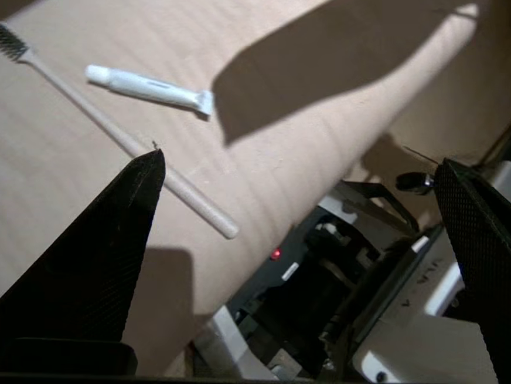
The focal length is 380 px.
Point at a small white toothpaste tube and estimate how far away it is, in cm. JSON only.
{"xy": [135, 85], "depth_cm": 21.8}
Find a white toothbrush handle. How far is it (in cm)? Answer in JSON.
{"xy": [177, 183], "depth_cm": 21.8}
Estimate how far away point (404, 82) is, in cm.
29.0
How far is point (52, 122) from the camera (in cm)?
20.6
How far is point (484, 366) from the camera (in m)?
0.229
